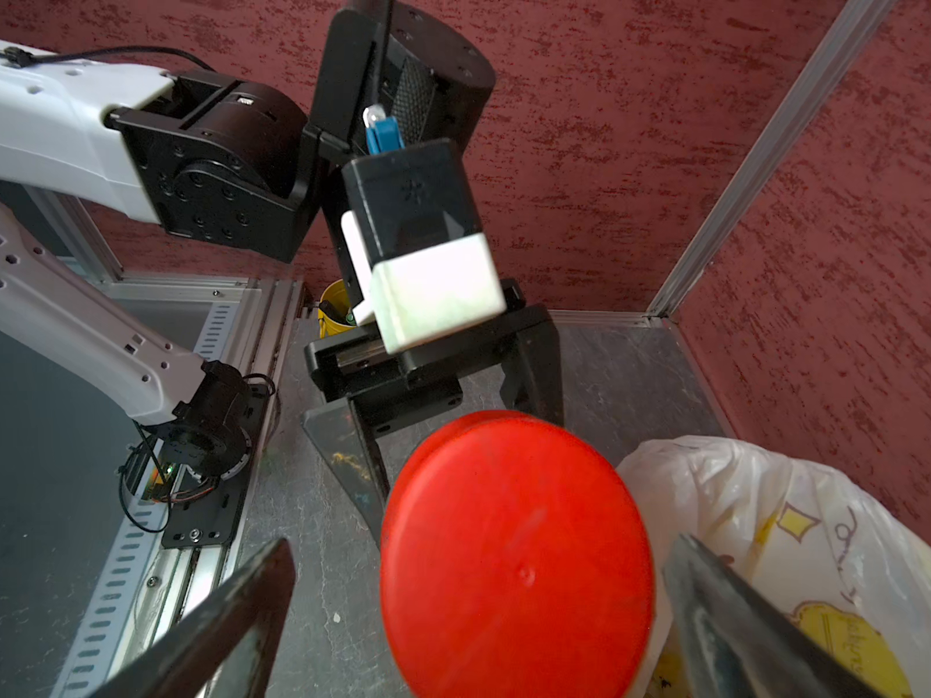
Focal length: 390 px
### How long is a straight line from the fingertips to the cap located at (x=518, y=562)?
0.6 inches

